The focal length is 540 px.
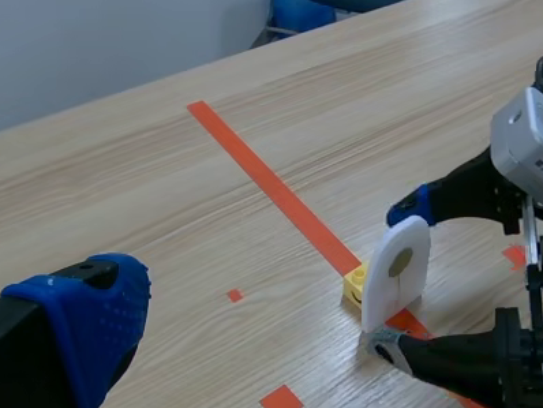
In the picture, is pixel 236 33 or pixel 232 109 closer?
pixel 232 109

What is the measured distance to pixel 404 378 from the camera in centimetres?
32.4

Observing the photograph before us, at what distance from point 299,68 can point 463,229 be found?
0.274 meters

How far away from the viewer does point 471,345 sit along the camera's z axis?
0.242 metres

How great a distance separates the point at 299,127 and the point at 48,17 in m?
0.833

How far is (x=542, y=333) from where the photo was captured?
9.06 inches

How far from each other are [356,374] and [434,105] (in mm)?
315

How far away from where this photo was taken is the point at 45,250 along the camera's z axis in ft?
1.385

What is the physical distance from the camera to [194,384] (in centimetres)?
33.2

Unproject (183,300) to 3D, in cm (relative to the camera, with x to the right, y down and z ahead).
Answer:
(-6.1, 6.9, 38.0)

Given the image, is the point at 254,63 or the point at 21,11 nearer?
the point at 254,63

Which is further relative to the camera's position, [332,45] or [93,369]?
[332,45]

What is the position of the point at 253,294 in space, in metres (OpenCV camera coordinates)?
(-0.013, 0.064, 0.380)

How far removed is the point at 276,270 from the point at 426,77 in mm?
308

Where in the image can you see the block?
(354, 284)

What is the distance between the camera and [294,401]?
1.045 feet

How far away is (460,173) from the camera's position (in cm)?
32.9

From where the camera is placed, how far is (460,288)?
0.373m
